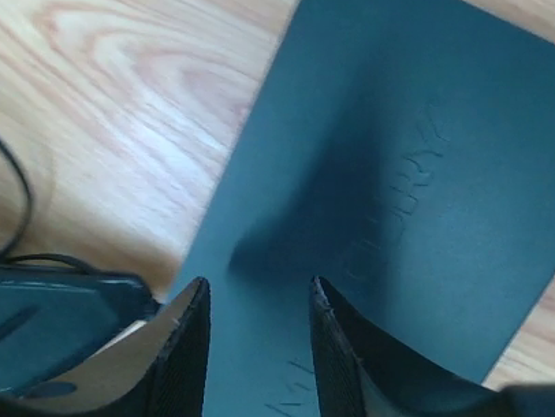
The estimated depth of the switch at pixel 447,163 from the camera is 5.8in.
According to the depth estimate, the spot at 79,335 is 6.6in from the camera.
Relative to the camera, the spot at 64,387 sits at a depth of 2.7in.
